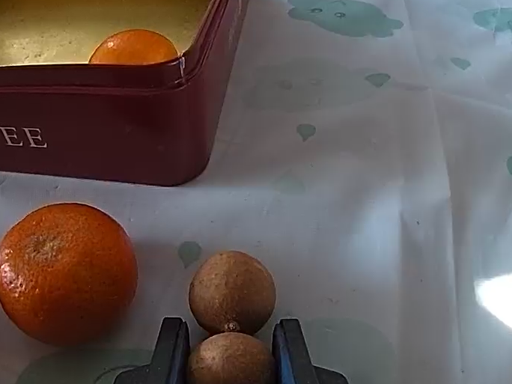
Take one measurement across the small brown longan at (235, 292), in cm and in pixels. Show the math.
Real size ≈ 2.2 cm
Edges: (189, 290), (275, 294)
Apparent size = √((275 − 189)² + (294 − 290)²) = 86 px
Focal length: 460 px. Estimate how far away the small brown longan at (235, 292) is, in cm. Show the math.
Depth = focal length × real size ÷ apparent size = 460 × 2.2 ÷ 86 = 11.8 cm
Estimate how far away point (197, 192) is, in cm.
16.2
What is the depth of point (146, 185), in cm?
16.5
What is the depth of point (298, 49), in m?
0.21
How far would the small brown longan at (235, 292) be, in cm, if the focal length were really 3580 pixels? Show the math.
Depth = focal length × real size ÷ apparent size = 3580 × 2.2 ÷ 86 = 91.6 cm
